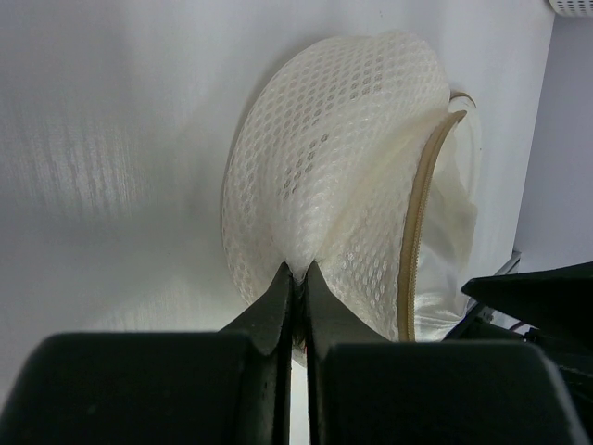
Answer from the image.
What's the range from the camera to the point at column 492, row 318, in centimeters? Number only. 57.2
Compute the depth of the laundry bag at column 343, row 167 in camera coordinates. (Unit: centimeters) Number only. 13.8
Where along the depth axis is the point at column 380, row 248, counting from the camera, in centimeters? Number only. 13.6
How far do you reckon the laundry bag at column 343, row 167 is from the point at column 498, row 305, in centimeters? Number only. 13.0
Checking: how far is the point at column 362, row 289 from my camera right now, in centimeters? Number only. 13.8
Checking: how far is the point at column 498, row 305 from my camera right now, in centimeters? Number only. 20.0
